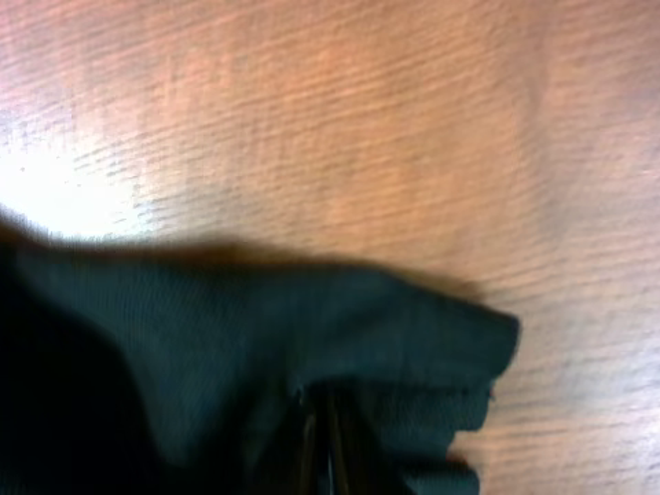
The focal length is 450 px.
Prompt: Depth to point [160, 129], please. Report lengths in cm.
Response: Roughly 9.4 cm

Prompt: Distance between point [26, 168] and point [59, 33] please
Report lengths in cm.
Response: Roughly 3.0 cm

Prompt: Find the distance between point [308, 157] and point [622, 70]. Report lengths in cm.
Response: Roughly 6.2 cm

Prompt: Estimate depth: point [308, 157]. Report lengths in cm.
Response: Roughly 9.2 cm

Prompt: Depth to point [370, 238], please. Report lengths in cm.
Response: Roughly 9.3 cm

